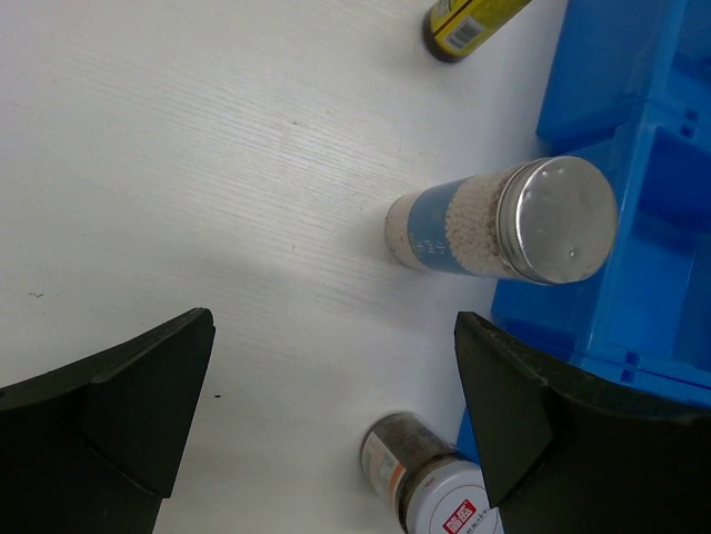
> Let me know the depth of the surface at (107, 406).
8.7 centimetres
> Where along the depth axis is the shaker at (489, 223), counting from the camera?
20.2 centimetres
> What's the z-distance of the surface at (78, 201) from the camera?
26.6 centimetres
> So is the surface at (544, 106) further from the camera than 58 centimetres, would you say?
nope
> How far does the surface at (678, 161) lie from the point of view of this shot?
28.6 centimetres
